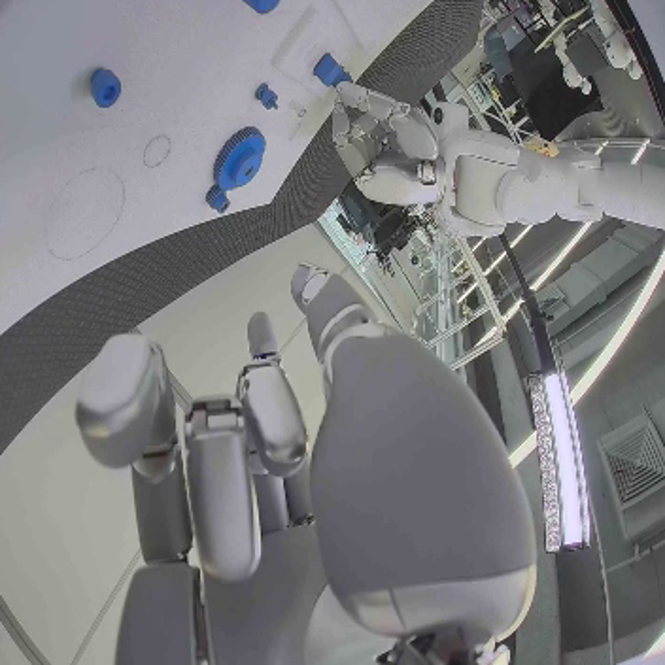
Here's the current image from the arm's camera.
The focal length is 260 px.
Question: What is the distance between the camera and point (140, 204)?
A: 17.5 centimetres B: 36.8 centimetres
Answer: A

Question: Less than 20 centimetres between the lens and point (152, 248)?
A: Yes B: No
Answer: B

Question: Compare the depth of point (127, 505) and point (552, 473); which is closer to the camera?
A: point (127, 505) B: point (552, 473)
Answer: B

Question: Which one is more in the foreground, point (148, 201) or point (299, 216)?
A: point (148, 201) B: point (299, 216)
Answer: A

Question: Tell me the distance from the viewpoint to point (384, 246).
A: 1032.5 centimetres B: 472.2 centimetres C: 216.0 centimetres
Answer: C

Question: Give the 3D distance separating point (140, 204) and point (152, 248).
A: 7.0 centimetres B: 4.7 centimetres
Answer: A

